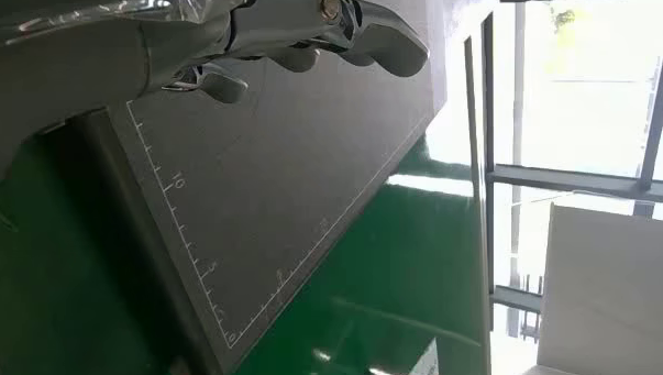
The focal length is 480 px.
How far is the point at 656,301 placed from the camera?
7.486ft

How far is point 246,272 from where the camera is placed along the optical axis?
22.8 cm

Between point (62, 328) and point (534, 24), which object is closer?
point (62, 328)

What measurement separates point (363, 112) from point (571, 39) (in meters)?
2.561

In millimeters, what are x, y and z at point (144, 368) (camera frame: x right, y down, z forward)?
(-85, 82, 210)

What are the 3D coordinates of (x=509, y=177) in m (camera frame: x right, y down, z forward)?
(1.117, -0.063, 3.052)

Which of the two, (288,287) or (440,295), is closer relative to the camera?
(288,287)

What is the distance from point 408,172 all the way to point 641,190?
8.115 feet

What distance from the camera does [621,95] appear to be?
2.443m

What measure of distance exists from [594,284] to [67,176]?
2.667 m

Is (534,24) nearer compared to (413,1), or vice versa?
(413,1)

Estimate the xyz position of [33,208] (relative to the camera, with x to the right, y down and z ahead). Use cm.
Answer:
(-10.7, 0.7, 16.2)

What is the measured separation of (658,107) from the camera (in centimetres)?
231.4

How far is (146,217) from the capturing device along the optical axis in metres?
0.174

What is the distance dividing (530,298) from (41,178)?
12.458ft

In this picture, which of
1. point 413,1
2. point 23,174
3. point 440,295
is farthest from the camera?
point 440,295

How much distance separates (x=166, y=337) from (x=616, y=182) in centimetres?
287.5

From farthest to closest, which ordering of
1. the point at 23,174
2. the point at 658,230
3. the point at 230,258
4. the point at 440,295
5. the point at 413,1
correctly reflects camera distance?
the point at 658,230 → the point at 440,295 → the point at 413,1 → the point at 230,258 → the point at 23,174

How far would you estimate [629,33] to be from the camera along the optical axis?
228.6cm

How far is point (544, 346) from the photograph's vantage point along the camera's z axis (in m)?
2.650

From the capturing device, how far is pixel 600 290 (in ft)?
7.845

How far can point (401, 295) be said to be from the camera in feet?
1.690

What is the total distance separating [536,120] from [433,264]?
8.053ft
